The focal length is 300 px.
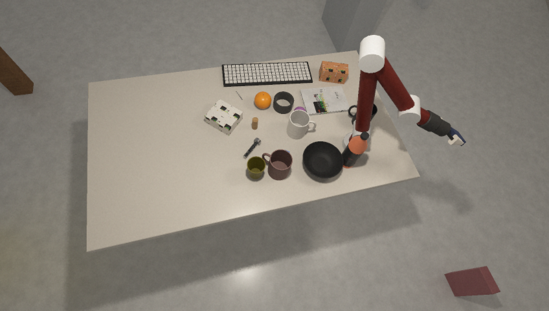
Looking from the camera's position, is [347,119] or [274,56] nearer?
[347,119]

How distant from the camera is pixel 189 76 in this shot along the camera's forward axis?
141.8 centimetres

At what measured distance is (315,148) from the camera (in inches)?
50.36

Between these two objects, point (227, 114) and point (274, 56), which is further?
point (274, 56)

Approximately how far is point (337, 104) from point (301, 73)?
24.2 centimetres

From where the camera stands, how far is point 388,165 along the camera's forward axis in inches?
51.45

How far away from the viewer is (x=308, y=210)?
6.929 feet

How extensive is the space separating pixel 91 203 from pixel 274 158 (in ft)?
2.311

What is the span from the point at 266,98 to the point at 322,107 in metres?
0.270

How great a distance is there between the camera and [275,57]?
2748 mm

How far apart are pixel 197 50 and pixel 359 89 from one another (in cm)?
207.4

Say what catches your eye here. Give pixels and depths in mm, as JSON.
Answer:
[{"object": "box", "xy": [223, 116], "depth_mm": 1272}, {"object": "mug", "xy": [299, 120], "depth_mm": 1332}, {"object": "bowl", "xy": [322, 159], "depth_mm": 1282}]

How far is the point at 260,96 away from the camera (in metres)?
1.319

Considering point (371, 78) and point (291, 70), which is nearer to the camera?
point (371, 78)

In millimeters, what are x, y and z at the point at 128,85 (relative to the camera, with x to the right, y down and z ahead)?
(-664, -316, 1358)

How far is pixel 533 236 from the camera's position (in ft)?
7.219

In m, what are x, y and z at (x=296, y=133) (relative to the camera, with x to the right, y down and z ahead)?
(0.095, -0.095, 1.271)

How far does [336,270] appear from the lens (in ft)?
6.390
